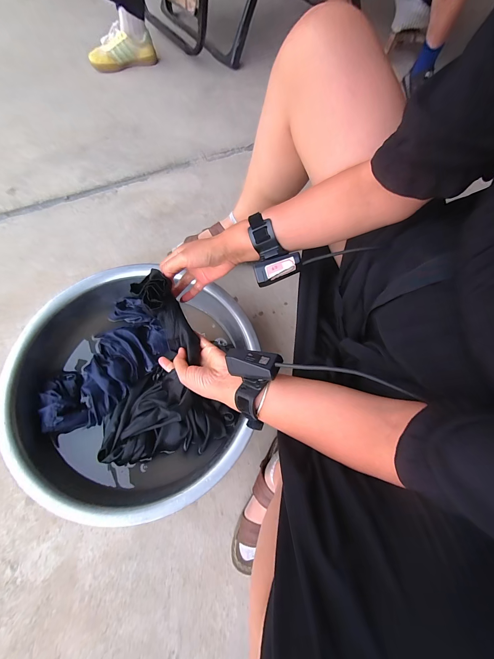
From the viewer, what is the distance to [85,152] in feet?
2.978

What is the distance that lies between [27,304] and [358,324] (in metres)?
0.770

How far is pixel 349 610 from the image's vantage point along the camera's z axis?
18.7 centimetres

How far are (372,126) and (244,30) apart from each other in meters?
1.141

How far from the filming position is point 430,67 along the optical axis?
99.8 cm

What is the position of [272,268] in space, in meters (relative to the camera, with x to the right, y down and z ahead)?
(0.038, -0.088, 0.405)

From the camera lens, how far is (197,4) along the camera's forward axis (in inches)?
37.21

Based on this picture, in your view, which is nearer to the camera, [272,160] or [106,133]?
[272,160]

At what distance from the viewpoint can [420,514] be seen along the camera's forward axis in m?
0.244

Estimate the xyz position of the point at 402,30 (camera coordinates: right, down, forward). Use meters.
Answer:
(0.615, -1.181, 1.101)

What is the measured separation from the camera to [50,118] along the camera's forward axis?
3.133 ft

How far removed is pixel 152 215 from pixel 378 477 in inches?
32.20

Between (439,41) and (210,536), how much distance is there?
62.07 inches

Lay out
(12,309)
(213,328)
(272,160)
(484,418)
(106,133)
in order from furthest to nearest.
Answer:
1. (106,133)
2. (12,309)
3. (213,328)
4. (272,160)
5. (484,418)

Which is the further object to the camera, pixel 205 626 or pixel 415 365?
pixel 205 626

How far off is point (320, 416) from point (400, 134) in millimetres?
310

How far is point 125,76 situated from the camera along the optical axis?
1076mm

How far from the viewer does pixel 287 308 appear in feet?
2.351

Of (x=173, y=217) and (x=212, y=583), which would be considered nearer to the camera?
(x=212, y=583)

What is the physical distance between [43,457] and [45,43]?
1.609 meters

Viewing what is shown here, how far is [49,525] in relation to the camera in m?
0.532

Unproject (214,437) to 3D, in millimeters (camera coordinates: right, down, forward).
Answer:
(-62, 205, 530)

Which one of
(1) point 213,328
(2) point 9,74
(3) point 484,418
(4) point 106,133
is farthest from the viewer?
(2) point 9,74
